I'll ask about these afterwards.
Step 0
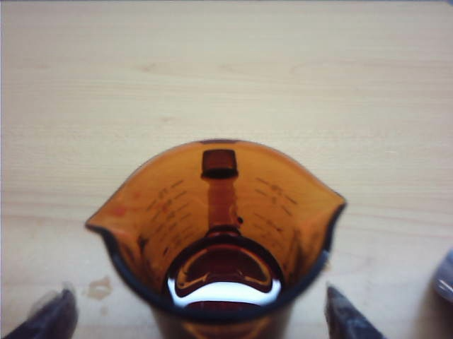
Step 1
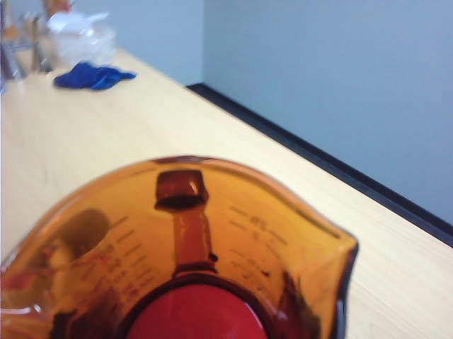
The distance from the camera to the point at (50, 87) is 727 millimeters.
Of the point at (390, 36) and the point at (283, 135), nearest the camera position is the point at (390, 36).
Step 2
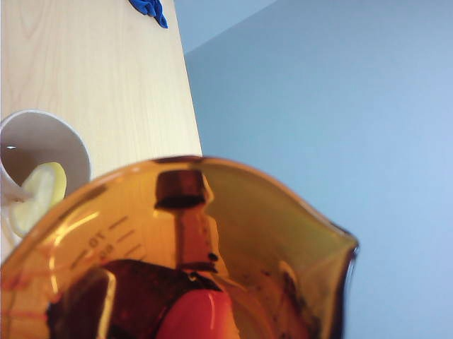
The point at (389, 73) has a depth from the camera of 1597 millimeters.
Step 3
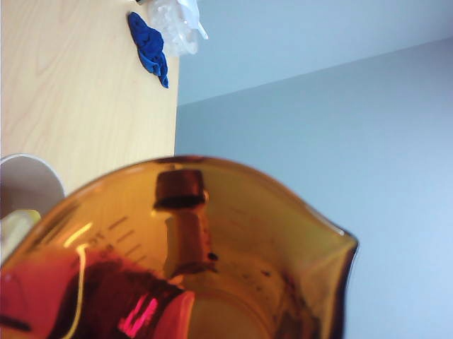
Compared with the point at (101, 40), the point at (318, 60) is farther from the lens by 1559 millimeters.
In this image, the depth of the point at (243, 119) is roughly 2214 millimeters.
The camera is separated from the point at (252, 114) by 2207 millimeters.
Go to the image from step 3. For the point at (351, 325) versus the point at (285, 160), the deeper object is the point at (285, 160).
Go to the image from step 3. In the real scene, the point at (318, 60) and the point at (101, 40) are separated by 1823 millimeters, point to point.
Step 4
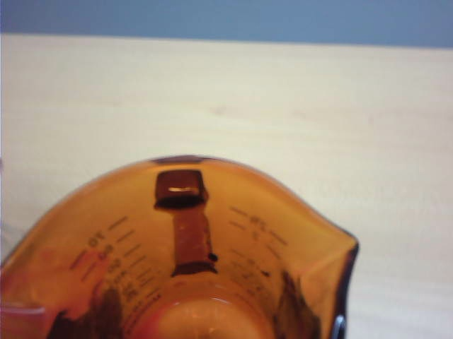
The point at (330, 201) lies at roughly 194 millimeters from the camera.
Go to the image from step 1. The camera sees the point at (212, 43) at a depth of 2296 millimeters.
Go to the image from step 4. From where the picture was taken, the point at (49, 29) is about 473 millimeters away.
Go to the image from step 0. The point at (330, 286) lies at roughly 138 millimeters from the camera.
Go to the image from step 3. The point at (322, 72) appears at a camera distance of 2184 millimeters.
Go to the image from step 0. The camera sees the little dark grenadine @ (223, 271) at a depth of 134 millimeters.
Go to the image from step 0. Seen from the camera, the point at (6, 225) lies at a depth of 161 millimeters.
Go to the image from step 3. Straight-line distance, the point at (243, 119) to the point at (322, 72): 617 millimeters.
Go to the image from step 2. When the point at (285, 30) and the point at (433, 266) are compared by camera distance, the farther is the point at (285, 30).
